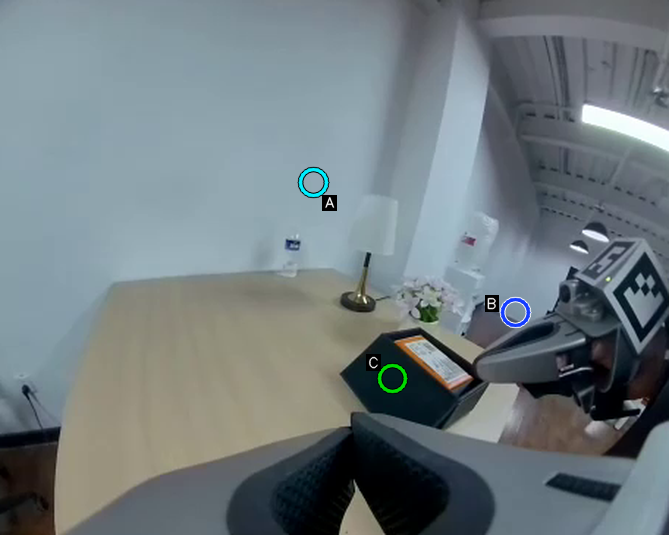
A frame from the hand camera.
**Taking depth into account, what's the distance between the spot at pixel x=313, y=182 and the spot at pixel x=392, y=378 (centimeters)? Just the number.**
90.5

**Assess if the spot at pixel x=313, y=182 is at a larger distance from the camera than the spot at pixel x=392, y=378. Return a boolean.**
true

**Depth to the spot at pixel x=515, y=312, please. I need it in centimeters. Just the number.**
357.6

